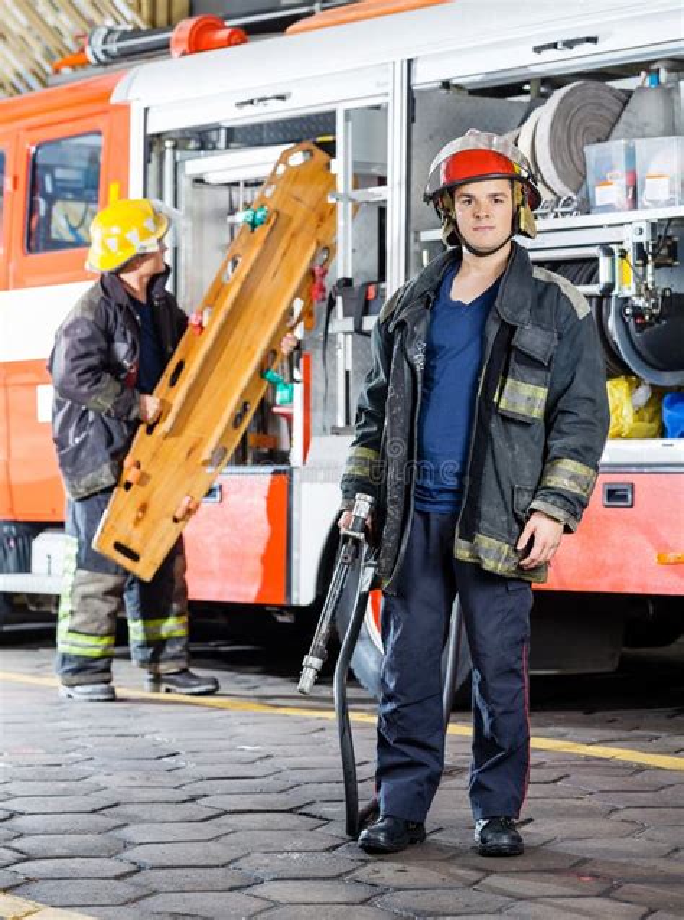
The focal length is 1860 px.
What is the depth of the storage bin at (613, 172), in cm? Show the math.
Edge pixels: (609, 140), (609, 213)
Actual span ≈ 26.4 cm
Apparent span = 213 - 140 = 73 px
Distance from the camera = focal length * actual span / apparent span = 1860 * 26.4 / 73 = 672.7 cm
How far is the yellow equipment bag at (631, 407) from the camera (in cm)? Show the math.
Edge pixels: (634, 377), (634, 440)
Actual span ≈ 22.7 cm
Apparent span = 440 - 377 = 63 px
Distance from the camera = focal length * actual span / apparent span = 1860 * 22.7 / 63 = 670.2 cm
